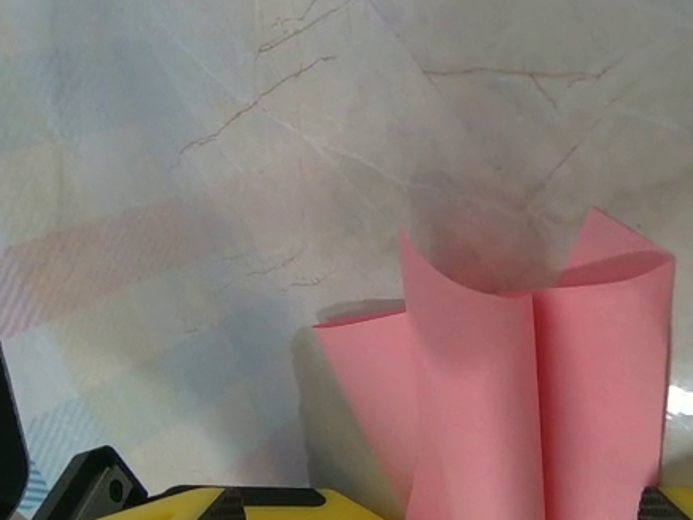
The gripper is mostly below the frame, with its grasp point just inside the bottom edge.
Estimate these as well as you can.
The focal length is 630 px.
Q: State the gripper-frame displacement from the fingertips to the paper located at [509, 411]. Answer in centimetres.
A: 1.0 cm right, 1.4 cm up and 0.7 cm forward, gripper frame.
